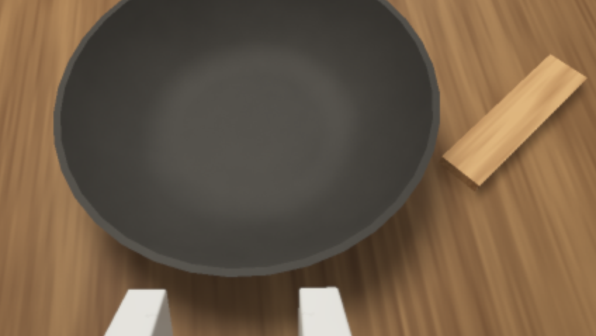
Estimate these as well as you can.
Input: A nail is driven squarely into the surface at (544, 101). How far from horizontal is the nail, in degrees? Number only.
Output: 90
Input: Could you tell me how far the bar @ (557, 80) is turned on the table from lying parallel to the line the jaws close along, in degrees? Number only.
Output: 42
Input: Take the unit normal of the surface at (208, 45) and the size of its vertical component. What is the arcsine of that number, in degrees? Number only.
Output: 58
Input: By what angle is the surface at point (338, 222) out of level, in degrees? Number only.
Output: 45
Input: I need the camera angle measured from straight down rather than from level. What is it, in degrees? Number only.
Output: 28
